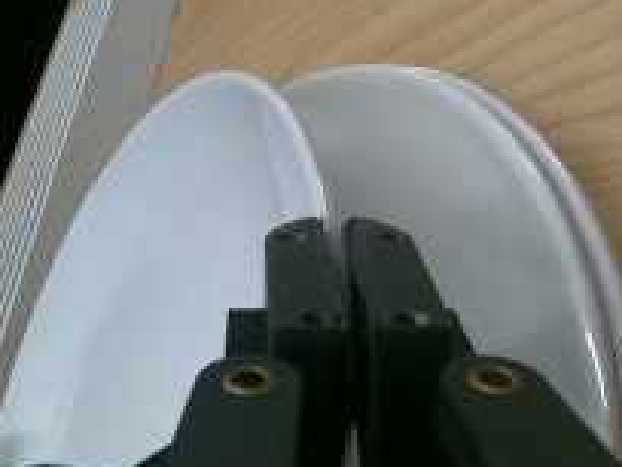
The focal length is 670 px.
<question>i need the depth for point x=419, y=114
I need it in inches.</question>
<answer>approximately 6.6 inches</answer>
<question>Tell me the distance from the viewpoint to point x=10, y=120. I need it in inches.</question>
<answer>approximately 49.1 inches</answer>
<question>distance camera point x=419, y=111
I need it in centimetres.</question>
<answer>approximately 16.8 centimetres</answer>
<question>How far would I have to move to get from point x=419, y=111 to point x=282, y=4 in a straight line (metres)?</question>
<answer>approximately 0.131 metres</answer>
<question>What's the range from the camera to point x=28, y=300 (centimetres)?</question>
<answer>approximately 41.2 centimetres</answer>
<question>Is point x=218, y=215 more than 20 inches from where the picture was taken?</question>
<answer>no</answer>
